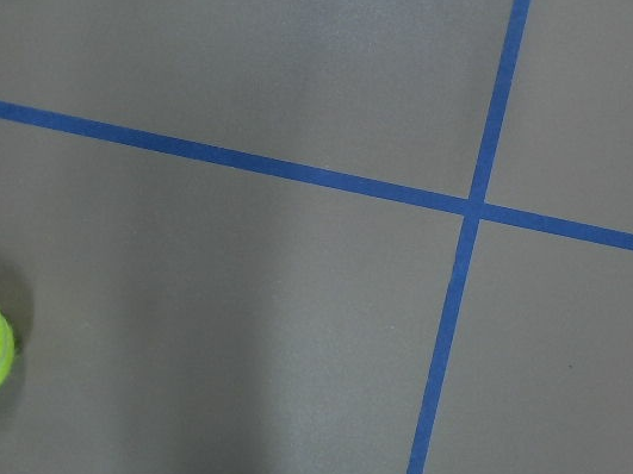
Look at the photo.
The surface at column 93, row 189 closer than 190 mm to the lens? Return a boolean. false
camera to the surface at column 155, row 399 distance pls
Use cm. 34.7 cm
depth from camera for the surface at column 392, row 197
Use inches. 13.2 in
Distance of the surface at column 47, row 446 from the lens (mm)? 349 mm
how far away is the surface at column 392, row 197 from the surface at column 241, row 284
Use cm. 10.7 cm
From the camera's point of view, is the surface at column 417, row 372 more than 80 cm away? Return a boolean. false
